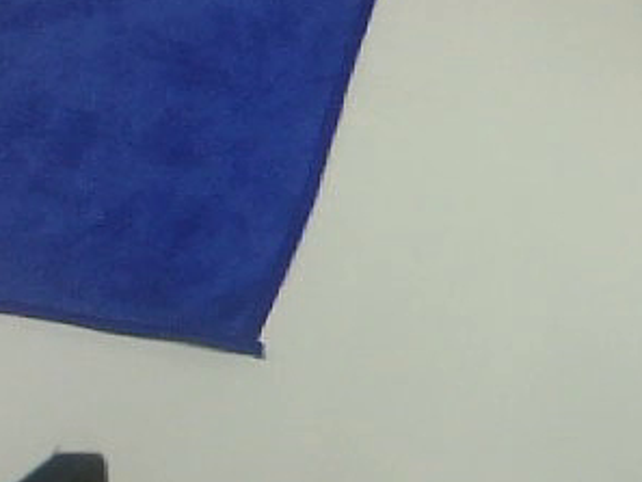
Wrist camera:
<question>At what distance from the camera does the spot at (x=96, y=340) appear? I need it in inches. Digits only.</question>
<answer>15.2</answer>
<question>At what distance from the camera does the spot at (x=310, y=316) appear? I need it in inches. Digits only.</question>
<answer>15.2</answer>
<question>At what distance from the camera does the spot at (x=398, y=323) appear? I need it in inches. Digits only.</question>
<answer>15.1</answer>
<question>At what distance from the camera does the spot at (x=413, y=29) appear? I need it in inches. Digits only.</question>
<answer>18.2</answer>
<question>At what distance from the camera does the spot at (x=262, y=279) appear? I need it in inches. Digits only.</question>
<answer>15.6</answer>
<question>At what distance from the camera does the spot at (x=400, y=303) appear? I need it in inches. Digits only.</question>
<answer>15.2</answer>
